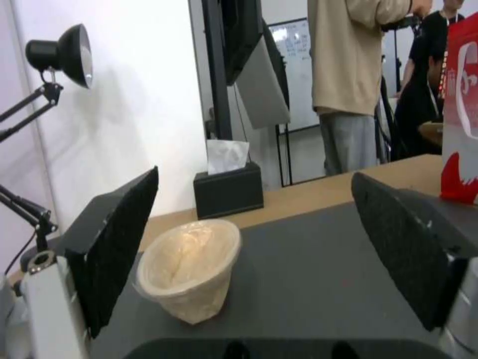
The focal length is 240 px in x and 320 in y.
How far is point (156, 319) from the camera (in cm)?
37.0
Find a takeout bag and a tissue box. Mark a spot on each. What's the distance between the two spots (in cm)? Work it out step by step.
Takeout bag: pixel (460, 110), depth ≈ 45.4 cm
Tissue box: pixel (231, 192), depth ≈ 70.8 cm
Gap across the image ≈ 46.2 cm
Depth gap = 70.8 - 45.4 = 25.4 cm
Distance = √(gap across the image² + depth gap²) = √(46.2² + 25.4²) = 52.7 cm
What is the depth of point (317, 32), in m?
1.297
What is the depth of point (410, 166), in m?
0.851
